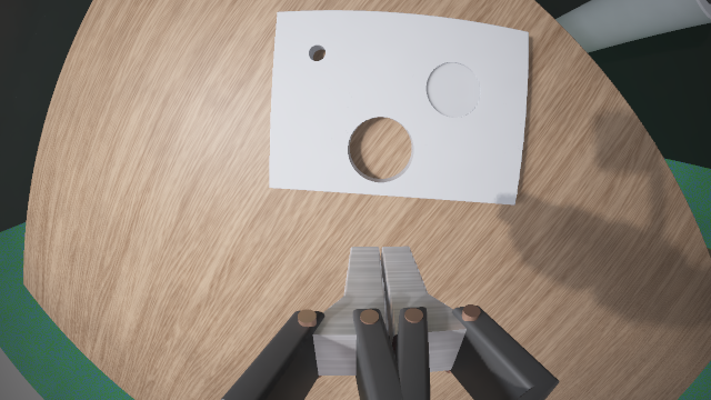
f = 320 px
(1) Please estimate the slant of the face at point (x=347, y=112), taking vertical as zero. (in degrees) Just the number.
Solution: 90
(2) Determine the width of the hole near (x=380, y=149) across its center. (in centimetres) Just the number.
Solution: 5.0
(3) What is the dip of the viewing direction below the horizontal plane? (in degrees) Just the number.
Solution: 76
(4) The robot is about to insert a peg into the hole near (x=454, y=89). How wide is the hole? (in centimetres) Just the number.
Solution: 4.3
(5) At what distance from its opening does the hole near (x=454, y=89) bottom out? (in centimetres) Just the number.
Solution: 0.3
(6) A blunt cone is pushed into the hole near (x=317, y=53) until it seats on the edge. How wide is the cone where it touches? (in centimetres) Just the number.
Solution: 1.3
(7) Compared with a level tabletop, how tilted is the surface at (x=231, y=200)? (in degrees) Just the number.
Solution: 0
